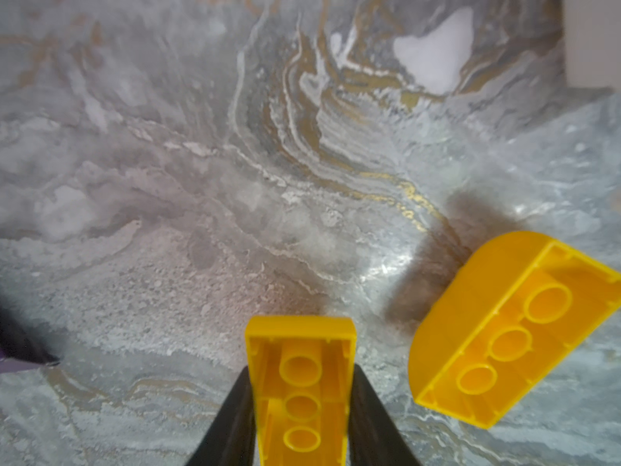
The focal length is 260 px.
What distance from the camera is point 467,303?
0.086 meters

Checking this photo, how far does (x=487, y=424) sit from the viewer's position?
97 millimetres

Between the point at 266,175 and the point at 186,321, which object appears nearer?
the point at 266,175

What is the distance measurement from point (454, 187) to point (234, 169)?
73mm

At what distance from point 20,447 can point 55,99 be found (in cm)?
18.0

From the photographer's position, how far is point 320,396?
84 millimetres

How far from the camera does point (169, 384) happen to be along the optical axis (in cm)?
12.2

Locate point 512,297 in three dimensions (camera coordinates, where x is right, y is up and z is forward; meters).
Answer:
(0.060, -0.018, 0.080)

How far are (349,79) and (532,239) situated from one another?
0.217 ft

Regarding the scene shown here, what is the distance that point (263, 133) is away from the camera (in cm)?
8.1

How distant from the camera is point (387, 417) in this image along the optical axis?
0.070 meters

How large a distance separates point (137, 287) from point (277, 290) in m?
0.055

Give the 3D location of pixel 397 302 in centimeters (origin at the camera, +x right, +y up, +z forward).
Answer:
(3.4, -2.6, 10.5)

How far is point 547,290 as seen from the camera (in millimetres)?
80

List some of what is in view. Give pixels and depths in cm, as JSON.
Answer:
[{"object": "yellow lego", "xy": [299, 403], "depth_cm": 8.7}]

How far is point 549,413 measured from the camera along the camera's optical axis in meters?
0.129

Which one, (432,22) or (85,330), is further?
(85,330)

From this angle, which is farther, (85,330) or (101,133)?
(85,330)
